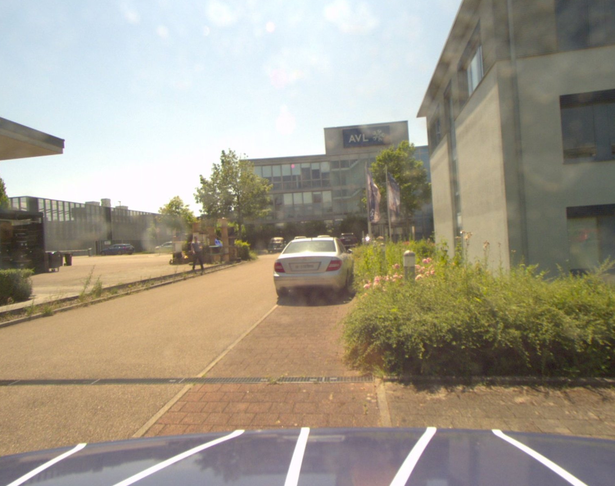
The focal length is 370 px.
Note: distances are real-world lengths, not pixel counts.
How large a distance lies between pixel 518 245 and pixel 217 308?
866 cm

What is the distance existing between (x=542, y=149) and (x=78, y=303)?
13739 mm

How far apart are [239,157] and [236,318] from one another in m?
32.6

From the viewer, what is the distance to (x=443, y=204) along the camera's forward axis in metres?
20.7

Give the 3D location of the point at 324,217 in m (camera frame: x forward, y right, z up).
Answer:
(45.95, 2.01, 3.09)

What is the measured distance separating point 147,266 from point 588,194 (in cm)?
2312

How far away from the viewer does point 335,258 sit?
8645mm

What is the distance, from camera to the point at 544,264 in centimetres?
1077

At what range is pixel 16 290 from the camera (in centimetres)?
955

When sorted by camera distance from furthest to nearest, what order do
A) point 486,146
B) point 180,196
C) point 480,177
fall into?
point 180,196 → point 480,177 → point 486,146

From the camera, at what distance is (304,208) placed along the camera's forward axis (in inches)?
1820

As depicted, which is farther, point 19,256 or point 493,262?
point 19,256

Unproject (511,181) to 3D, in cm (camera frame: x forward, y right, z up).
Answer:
(1087, 592, 178)

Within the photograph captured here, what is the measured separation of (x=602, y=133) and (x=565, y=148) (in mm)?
952

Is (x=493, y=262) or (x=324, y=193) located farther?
(x=324, y=193)

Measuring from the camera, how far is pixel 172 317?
827cm

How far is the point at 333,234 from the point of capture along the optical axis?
41.5 m

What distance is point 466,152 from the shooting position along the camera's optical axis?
49.5 ft

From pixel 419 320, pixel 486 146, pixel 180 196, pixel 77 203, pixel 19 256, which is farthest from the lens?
pixel 77 203

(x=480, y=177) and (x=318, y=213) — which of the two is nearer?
(x=480, y=177)

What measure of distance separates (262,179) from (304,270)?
102 ft

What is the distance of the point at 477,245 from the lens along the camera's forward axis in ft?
46.8

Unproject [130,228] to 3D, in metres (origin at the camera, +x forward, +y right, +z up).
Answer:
(76.60, -36.50, 2.94)
